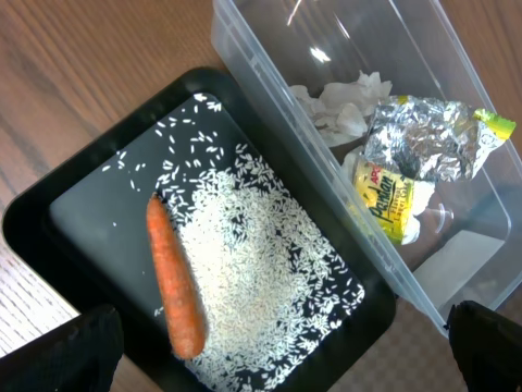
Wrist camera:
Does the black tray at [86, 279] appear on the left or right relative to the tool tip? Left
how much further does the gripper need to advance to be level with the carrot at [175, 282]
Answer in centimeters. 14.5 centimeters
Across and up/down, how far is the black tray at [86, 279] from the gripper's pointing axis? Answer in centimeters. Left by 15.3 centimeters; down by 10.6 centimeters
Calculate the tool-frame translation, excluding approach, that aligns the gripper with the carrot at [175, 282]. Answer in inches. Left by 3.3 inches; down by 4.2 inches
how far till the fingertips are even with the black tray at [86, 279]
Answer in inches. 5.7 inches
